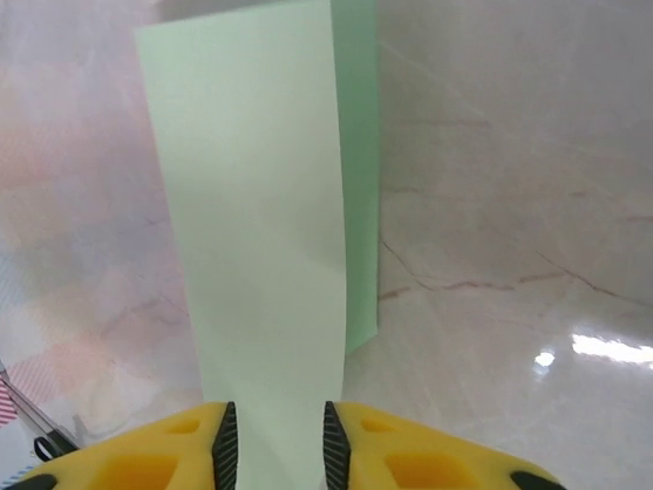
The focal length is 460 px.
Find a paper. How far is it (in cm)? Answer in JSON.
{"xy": [239, 82], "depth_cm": 14.1}
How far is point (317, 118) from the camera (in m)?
0.124
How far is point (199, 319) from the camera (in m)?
0.212
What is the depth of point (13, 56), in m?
0.264
